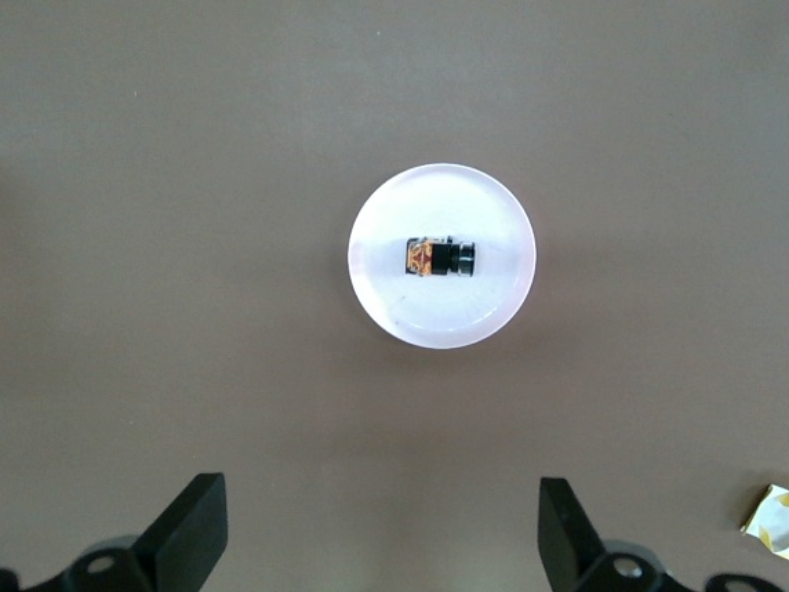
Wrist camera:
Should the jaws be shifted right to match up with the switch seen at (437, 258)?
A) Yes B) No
A
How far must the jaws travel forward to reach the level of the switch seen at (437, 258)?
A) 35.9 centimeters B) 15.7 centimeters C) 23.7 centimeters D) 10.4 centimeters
A
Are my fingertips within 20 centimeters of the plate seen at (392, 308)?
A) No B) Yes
A
